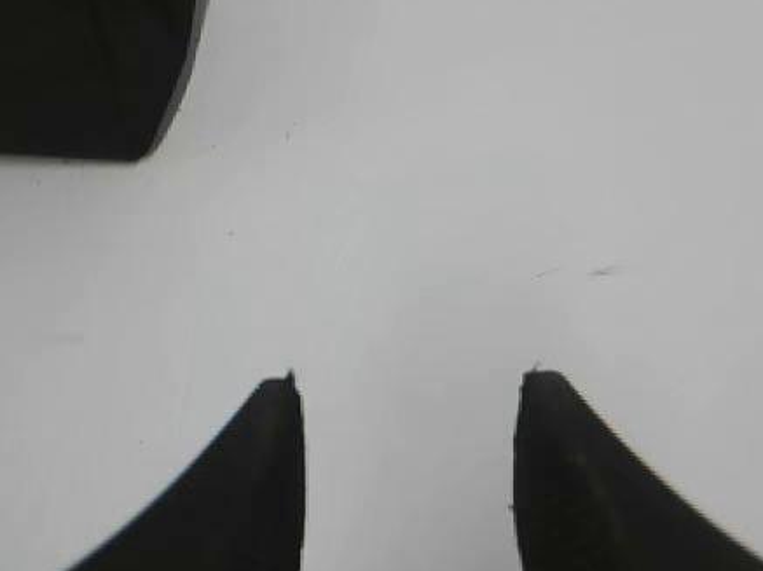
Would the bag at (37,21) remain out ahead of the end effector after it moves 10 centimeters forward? yep
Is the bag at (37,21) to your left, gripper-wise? yep
